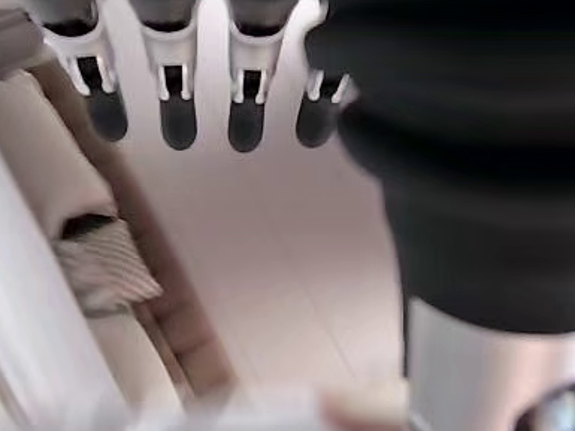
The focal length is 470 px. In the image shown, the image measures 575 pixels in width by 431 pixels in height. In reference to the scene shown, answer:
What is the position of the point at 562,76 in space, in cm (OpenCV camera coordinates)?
(4.3, -2.1, 8.4)

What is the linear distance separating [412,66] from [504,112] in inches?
0.82

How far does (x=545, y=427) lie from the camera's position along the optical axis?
145 millimetres

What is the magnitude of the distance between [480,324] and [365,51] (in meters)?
0.093

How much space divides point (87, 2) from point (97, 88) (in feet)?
0.151

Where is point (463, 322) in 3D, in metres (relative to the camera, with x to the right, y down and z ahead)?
(0.049, 0.031, 0.135)

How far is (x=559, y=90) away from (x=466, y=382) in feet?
0.304

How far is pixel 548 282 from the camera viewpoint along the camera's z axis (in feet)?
0.409

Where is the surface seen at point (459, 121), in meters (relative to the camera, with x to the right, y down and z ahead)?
(0.032, -0.017, 0.096)

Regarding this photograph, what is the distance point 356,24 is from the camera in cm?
7.0

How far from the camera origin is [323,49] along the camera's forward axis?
0.234 feet

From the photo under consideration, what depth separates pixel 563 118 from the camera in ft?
0.293

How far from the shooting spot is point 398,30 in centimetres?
6.7

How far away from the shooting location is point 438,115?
0.079 m

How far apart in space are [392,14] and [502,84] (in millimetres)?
17

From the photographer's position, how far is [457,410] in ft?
0.496

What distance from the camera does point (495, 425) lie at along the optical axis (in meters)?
0.148
